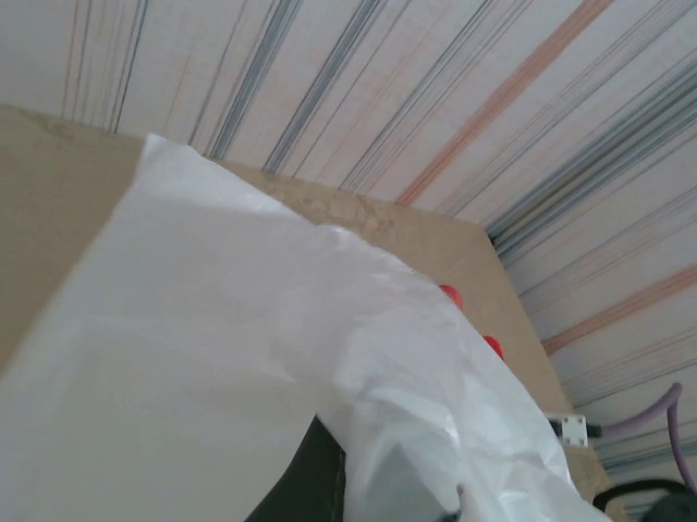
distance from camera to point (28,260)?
Roughly 386 mm

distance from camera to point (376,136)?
Roughly 636 mm

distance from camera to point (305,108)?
Roughly 563 mm

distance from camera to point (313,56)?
Roughly 505 mm

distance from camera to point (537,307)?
Roughly 870 mm

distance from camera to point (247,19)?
Roughly 451 mm

